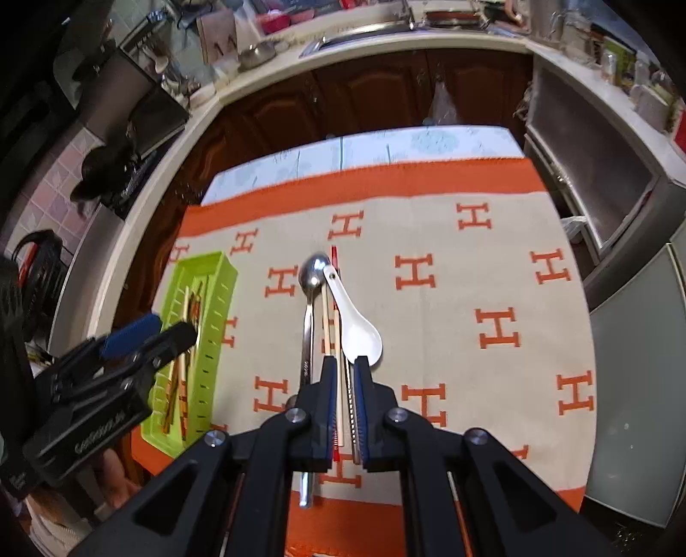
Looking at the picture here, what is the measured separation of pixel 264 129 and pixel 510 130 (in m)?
0.945

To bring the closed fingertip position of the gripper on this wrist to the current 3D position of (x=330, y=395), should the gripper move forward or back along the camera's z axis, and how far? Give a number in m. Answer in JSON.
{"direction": "back", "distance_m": 0.037}

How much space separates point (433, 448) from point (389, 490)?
0.687 ft

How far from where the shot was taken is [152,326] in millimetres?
170

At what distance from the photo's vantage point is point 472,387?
0.747ft

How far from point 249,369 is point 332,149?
1.353ft

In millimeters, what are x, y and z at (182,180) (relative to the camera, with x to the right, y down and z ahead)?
(-452, -320, 580)

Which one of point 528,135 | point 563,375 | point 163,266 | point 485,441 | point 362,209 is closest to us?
point 485,441

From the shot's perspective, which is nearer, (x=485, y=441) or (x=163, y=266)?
(x=485, y=441)

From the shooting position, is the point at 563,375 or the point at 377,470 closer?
the point at 377,470

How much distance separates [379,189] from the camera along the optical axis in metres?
0.363

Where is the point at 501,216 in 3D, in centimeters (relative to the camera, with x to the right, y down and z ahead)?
(20.9, -10.5, 29.1)

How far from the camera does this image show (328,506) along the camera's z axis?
21.3cm

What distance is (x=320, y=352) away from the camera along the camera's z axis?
290mm

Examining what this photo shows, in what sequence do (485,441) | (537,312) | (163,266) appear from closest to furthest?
1. (485,441)
2. (537,312)
3. (163,266)

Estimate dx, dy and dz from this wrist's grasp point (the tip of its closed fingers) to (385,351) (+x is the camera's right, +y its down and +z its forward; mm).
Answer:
(42, 22, 141)

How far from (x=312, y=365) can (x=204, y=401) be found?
0.160 m

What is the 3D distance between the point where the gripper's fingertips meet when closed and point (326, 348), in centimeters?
16.0

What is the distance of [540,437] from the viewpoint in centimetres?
18.0

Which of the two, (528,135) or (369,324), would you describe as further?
(528,135)

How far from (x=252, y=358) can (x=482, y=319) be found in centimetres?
27.5

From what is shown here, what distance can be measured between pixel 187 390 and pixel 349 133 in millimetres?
939

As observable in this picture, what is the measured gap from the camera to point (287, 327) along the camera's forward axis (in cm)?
31.6

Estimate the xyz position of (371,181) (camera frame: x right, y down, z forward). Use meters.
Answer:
(0.042, -0.174, 0.375)

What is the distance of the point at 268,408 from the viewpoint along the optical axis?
279 mm

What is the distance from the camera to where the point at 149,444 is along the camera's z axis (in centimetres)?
29.9

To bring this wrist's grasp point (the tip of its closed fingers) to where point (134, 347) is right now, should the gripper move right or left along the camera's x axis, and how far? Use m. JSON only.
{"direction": "left", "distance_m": 0.163}
